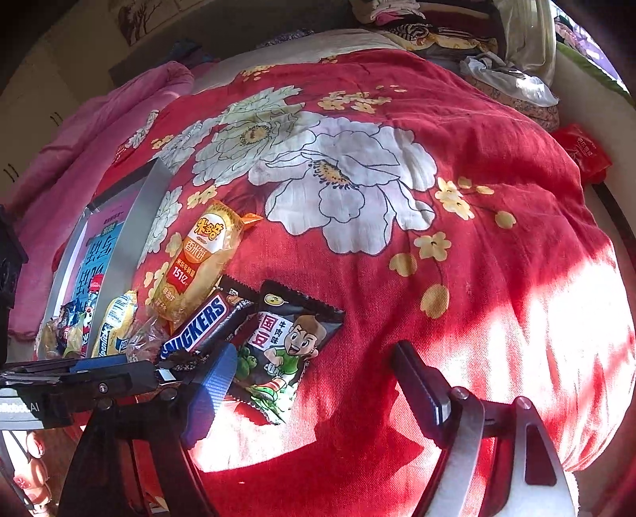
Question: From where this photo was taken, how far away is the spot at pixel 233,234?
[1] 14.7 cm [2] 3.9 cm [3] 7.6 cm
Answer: 1

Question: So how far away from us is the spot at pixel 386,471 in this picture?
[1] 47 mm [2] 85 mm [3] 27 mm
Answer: 2

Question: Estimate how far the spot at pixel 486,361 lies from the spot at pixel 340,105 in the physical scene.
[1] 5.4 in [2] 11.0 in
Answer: 2

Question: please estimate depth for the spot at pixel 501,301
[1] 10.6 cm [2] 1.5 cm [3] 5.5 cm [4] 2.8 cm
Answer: 1

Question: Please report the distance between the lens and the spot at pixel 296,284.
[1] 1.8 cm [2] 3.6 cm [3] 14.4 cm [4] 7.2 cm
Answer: 3

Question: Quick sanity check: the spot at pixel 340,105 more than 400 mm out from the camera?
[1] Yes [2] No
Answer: 2

